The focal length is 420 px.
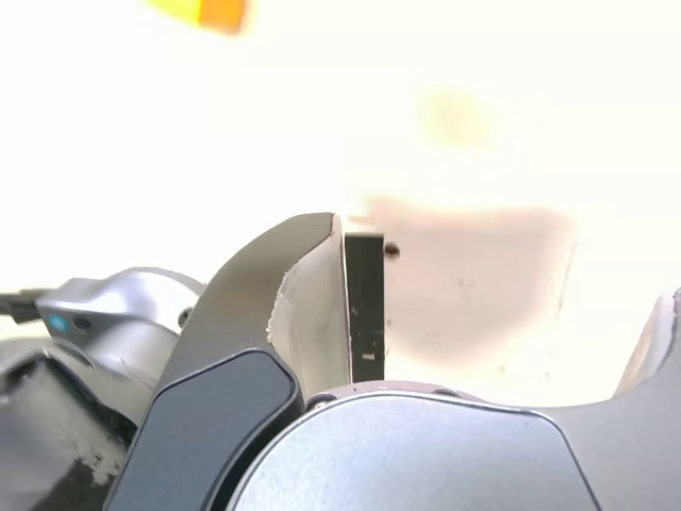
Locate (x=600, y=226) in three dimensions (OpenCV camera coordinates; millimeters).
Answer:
(123, -14, 193)

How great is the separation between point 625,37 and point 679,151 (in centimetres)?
5.5

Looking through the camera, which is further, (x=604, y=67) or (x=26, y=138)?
(x=26, y=138)

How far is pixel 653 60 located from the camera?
15.9cm

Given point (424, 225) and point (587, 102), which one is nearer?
point (587, 102)

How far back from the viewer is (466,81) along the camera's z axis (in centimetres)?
17.2

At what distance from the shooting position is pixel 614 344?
22.3cm

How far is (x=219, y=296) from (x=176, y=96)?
0.143 meters

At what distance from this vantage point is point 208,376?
0.071 meters

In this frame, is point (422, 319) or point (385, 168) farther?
point (422, 319)

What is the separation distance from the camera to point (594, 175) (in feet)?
0.598

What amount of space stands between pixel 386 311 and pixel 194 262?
11.3 cm

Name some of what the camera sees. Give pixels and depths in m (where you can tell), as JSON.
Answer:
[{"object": "black strip", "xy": [364, 302], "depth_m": 0.233}, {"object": "blurred yellow cube", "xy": [202, 10]}]

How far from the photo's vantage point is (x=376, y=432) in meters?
0.056

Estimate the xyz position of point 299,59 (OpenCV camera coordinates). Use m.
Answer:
(-0.016, -0.084, 0.177)

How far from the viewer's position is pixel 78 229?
0.237 meters

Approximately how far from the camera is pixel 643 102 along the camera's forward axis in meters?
0.166

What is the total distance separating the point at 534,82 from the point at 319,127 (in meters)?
0.092
